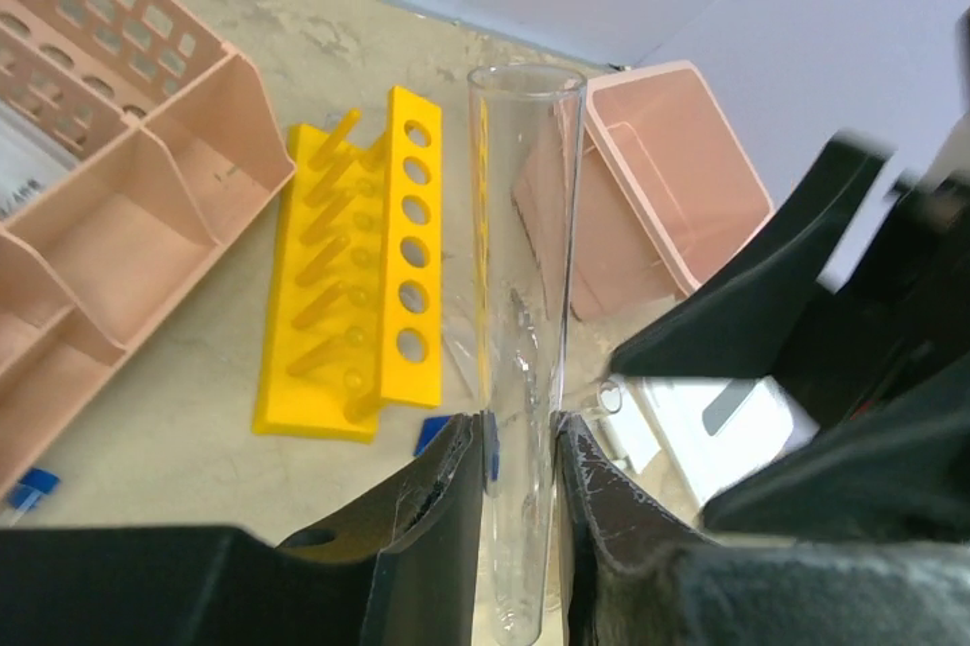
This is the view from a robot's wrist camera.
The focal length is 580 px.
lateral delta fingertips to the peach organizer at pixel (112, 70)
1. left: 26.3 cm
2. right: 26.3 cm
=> 1. left: 26.3 cm
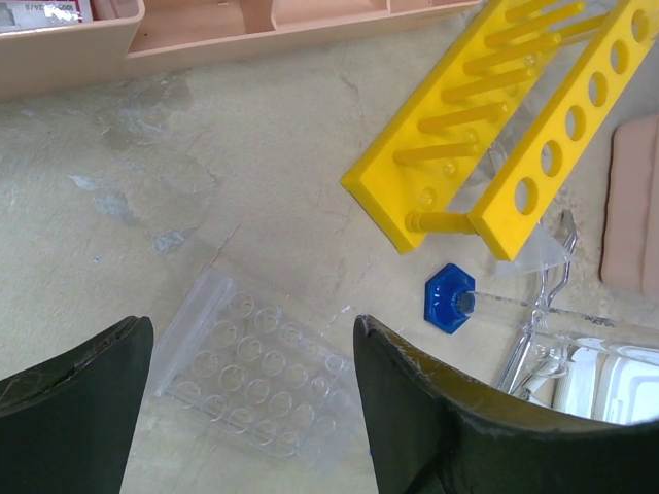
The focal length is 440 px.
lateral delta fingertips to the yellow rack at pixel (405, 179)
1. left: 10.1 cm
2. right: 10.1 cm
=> 2. right: 10.1 cm
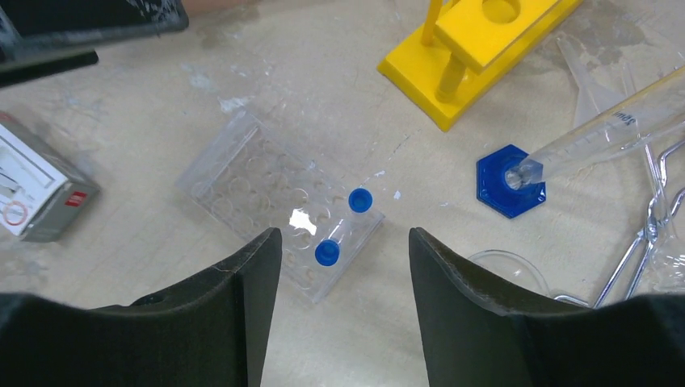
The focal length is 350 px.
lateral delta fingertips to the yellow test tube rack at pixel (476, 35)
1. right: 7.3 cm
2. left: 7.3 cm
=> 1. right: 7.3 cm
